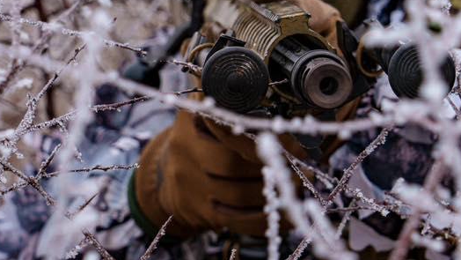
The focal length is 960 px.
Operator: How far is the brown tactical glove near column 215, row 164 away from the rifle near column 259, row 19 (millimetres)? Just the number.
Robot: 118
